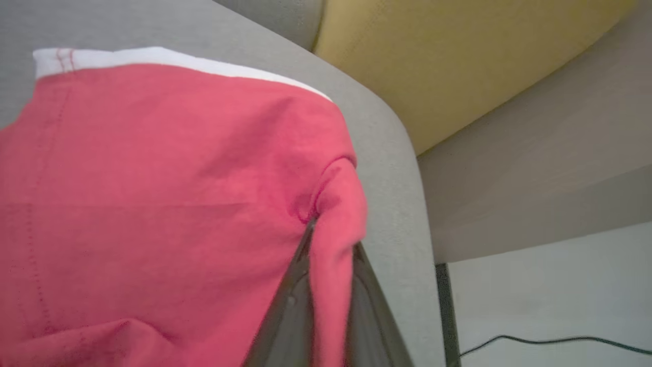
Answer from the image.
**Find the distance between the seat near column 397, row 178 and the camera.**
Approx. 29.9 centimetres.

**How far away does the point at column 62, row 112 sit from the point where this was shot?**
Approx. 13.0 centimetres.

**Tell me how far into the scene the point at column 451, row 120 sits, measured from the camera.**
Approx. 45.4 centimetres.

**Please tell me the depth of the point at column 319, row 66 as seen from the camera.**
Approx. 30.2 centimetres.

